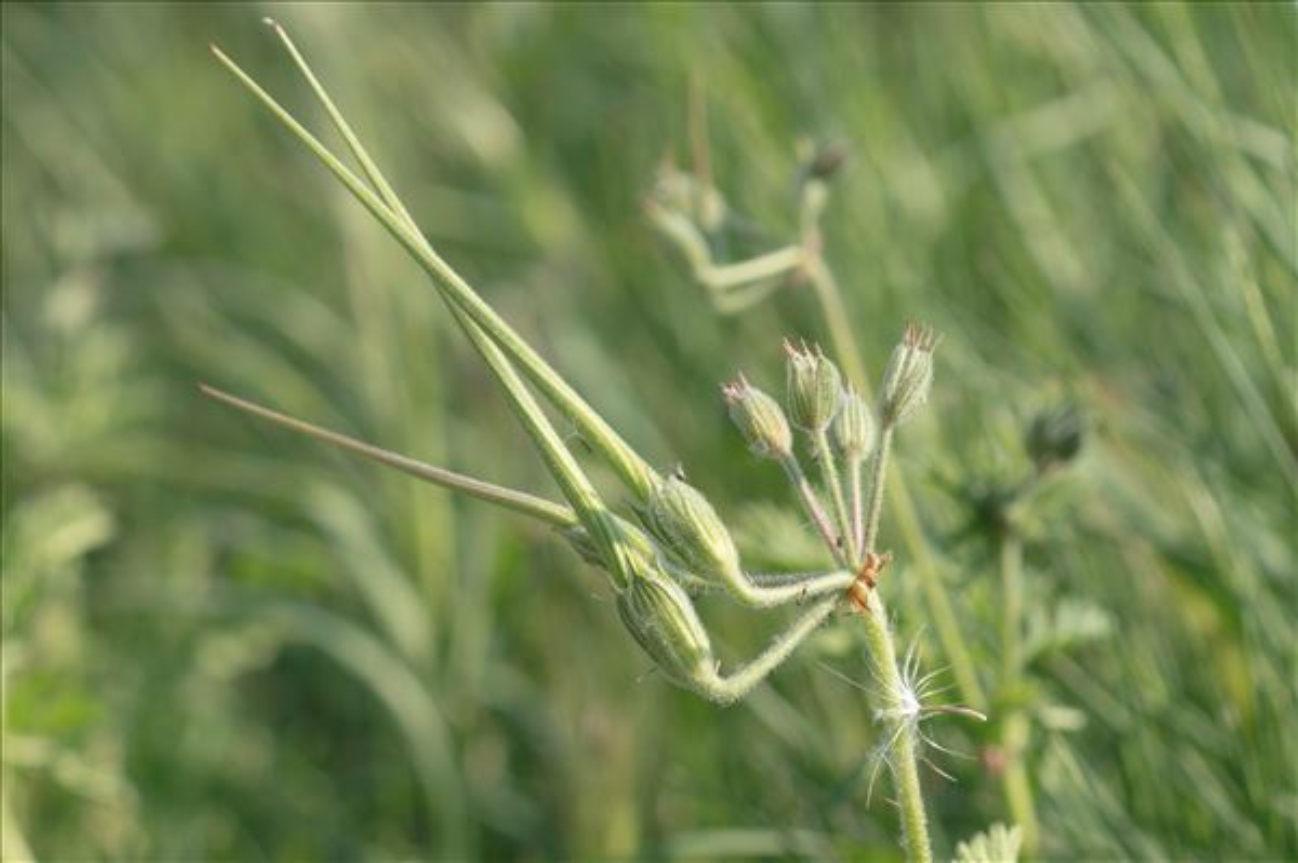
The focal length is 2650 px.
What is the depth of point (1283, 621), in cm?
42.6
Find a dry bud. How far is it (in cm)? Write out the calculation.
Location: (758, 420)
Edge pixels: (730, 383), (786, 455)
Apparent size = sqrt((786 - 730)^2 + (455 - 383)^2) = 91 px
Physical size ≈ 1.0 cm
Distance = focal length * physical size / apparent size = 2650 * 1.0 / 91 = 29.1 cm
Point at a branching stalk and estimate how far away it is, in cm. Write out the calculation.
Location: (836, 492)
Edge pixels: (816, 431), (855, 561)
Apparent size = sqrt((855 - 816)^2 + (561 - 431)^2) = 136 px
Physical size ≈ 1.5 cm
Distance = focal length * physical size / apparent size = 2650 * 1.5 / 136 = 29.2 cm
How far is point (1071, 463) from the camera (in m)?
0.395
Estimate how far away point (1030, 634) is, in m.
0.386
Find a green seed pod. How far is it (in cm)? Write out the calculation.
Location: (665, 626)
Edge pixels: (634, 578), (697, 675)
Apparent size = sqrt((697 - 634)^2 + (675 - 578)^2) = 116 px
Physical size ≈ 1.2 cm
Distance = focal length * physical size / apparent size = 2650 * 1.2 / 116 = 27.4 cm
